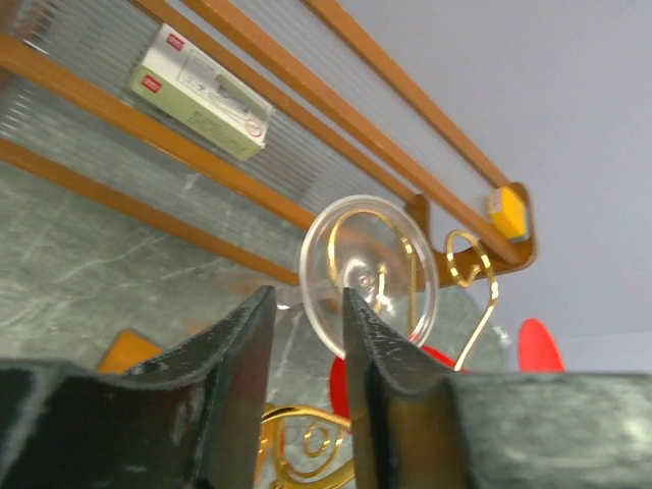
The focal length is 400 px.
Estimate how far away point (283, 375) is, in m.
0.529
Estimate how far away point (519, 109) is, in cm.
56.9
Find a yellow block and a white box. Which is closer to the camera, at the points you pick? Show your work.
Yellow block: pixel (505, 208), depth ≈ 39.6 cm
White box: pixel (177, 78), depth ≈ 31.0 cm
Depths: 31.0 < 39.6
Answer: white box
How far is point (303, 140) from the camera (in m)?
0.460
